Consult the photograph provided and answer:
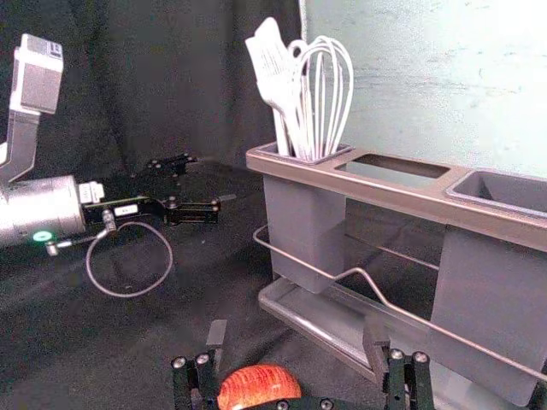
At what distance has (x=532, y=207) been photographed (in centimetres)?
18.9

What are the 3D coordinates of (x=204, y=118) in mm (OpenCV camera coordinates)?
(-164, -211, 810)

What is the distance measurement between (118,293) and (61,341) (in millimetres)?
71

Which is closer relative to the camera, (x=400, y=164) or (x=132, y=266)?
(x=400, y=164)

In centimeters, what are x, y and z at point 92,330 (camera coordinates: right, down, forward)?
(-17.8, 12.4, 33.0)

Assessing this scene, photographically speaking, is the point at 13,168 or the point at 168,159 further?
the point at 168,159

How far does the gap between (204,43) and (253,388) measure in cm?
72.2

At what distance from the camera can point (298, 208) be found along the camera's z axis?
10.48 inches

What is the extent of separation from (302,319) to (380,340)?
169mm

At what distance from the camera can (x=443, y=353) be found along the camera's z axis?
8.65 inches

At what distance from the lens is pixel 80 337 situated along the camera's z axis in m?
0.324

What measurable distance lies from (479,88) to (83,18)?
2.464 ft

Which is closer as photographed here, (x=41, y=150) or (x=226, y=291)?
(x=226, y=291)

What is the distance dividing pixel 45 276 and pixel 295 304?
1.037 ft

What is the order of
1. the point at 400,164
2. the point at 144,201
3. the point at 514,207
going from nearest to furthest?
the point at 514,207, the point at 400,164, the point at 144,201

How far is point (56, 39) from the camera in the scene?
0.601 metres

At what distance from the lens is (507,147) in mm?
642

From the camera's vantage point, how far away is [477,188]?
0.671 feet

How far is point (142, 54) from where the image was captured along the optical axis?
2.259 feet

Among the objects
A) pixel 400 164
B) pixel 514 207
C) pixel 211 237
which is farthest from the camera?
pixel 211 237

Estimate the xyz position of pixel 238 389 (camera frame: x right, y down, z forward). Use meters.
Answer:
(-0.024, 0.128, 0.232)

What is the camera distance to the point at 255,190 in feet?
2.000

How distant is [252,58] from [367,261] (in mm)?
270
